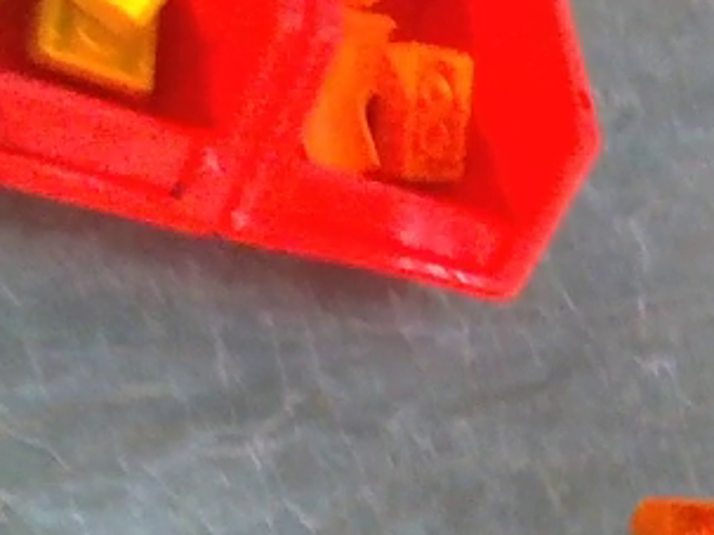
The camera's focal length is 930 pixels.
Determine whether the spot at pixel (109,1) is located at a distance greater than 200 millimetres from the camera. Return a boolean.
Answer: True
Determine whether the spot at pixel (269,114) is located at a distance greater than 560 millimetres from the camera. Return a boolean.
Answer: False
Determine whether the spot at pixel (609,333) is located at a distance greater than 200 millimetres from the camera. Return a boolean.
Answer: True
